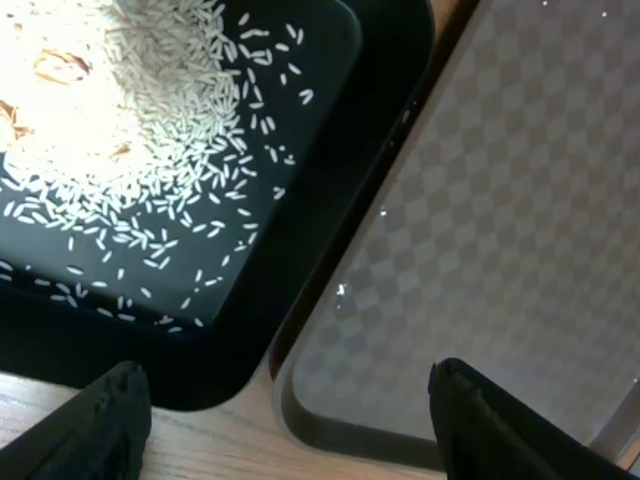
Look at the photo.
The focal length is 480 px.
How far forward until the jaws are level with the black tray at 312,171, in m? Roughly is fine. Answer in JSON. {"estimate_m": 0.13}
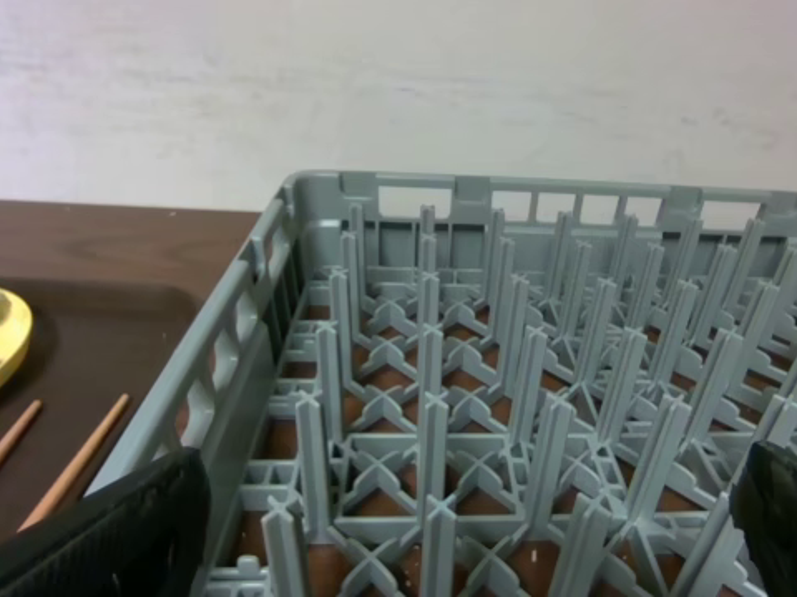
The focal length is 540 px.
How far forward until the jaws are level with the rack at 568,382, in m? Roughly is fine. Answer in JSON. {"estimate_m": 0.24}
